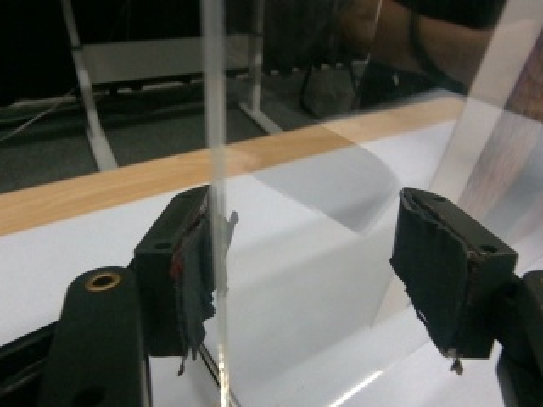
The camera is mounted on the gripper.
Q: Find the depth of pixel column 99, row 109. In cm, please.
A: 186
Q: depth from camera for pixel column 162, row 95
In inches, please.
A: 81
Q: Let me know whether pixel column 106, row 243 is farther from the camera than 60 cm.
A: no
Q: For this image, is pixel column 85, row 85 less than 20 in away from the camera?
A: no
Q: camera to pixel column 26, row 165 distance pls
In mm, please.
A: 1442
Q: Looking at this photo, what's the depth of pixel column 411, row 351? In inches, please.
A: 8
